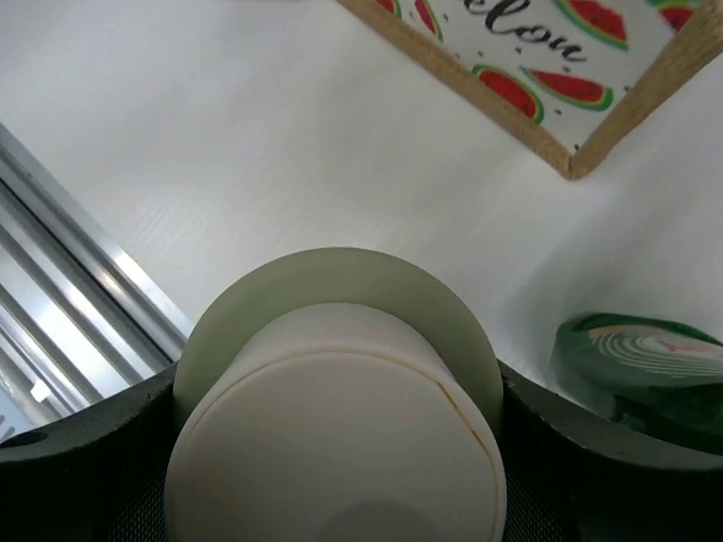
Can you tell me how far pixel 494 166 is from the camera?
0.913ft

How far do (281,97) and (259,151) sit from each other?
3.6 cm

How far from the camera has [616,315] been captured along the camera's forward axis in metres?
0.263

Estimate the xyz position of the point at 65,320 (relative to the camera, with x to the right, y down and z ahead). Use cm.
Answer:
(-20.0, 3.4, 31.8)

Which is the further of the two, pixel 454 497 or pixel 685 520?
pixel 454 497

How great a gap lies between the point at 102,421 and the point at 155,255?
0.821 feet

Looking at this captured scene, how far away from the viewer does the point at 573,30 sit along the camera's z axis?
17.1cm

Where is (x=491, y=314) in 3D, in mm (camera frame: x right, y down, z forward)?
(75, 25, 278)

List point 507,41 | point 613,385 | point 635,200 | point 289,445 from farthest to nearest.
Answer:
point 635,200, point 507,41, point 613,385, point 289,445

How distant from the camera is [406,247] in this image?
0.285 m

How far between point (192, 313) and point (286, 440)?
0.251 m

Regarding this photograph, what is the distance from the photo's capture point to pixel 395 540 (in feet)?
0.243

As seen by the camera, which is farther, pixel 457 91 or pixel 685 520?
pixel 457 91

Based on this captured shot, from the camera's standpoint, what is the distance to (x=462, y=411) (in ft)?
0.257

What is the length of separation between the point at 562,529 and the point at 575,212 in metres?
0.226

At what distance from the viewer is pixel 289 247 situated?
11.66 inches

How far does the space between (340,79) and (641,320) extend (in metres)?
0.221

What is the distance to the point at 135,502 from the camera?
7.9 centimetres

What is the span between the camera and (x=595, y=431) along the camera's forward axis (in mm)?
81

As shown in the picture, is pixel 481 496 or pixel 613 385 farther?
pixel 613 385

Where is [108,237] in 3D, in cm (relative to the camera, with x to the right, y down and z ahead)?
(-16.9, -2.3, 31.6)

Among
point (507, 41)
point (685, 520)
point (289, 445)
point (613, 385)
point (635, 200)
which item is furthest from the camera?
point (635, 200)
